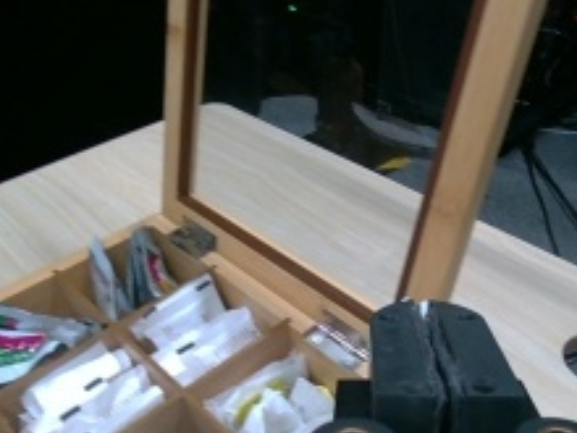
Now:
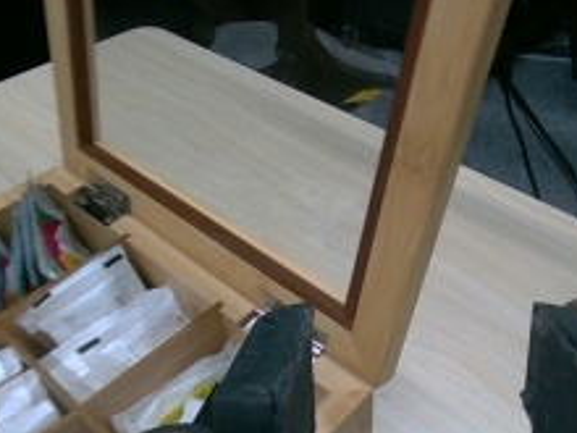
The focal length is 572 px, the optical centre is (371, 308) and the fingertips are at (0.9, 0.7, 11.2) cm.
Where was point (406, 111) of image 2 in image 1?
[441, 171]
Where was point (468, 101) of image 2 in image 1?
[486, 160]
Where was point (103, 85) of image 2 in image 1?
[201, 145]
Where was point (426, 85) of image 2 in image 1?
[456, 150]
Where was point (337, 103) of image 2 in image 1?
[374, 169]
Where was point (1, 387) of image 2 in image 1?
[118, 377]
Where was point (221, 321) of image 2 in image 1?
[288, 333]
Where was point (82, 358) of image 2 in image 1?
[180, 357]
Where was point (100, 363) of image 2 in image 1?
[193, 362]
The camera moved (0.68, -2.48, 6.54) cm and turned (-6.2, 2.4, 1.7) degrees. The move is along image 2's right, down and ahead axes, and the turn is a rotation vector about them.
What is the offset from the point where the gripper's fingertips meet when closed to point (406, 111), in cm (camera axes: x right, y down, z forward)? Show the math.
In image 1: (441, 171)
Lens distortion: small
With the camera's turn undone = (441, 171) rotated by (6.2, -2.4, -1.7) degrees = (414, 103)
Shift in x = 414 − 406 = 8 px, too small to triangulate
Estimated depth ≈ 17.6 cm
Right of the camera = (x − centre x) × depth / focal length = (406 − 371) × 17.6 / 572 = 1.1 cm
Down from the camera = (y − centre y) × depth / focal length = (111 − 308) × 17.6 / 572 = -6.1 cm
From the fingertips = (right, down, depth) − fingertips = (1.1, -6.1, 17.6) − (0.9, 0.7, 11.2) = (0.2, -6.8, 6.4) cm
Between the fingers? no
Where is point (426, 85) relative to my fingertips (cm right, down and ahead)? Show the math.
In image 1: (456, 150)
Lens distortion: small
With the camera's turn undone = (456, 150) rotated by (6.2, -2.4, -1.7) degrees = (429, 80)
Shift in y = 80 − 85 = -5 px, too small to triangulate
Estimated depth ≈ 16.8 cm
Right of the camera = (x − centre x) × depth / focal length = (426 − 371) × 16.8 / 572 = 1.6 cm
Down from the camera = (y − centre y) × depth / focal length = (85 − 308) × 16.8 / 572 = -6.5 cm
From the fingertips = (right, down, depth) − fingertips = (1.6, -6.5, 16.8) − (0.9, 0.7, 11.2) = (0.7, -7.2, 5.6) cm
Between the fingers? no
